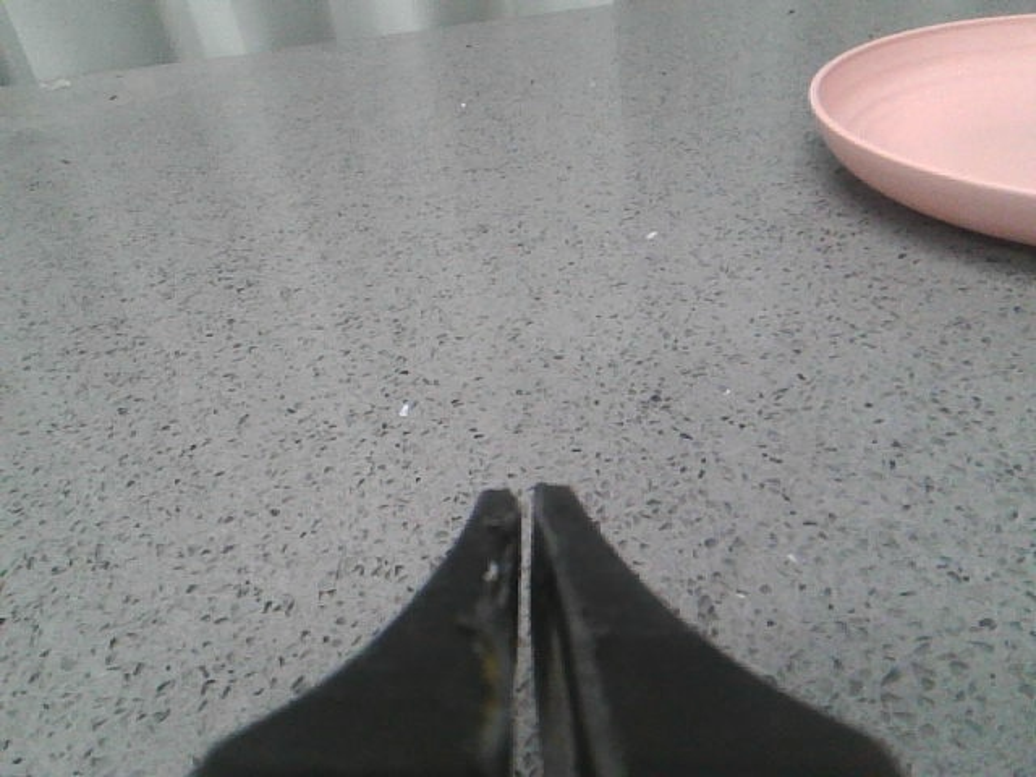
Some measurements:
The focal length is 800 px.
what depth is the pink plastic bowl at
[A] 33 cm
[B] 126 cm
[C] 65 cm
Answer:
A
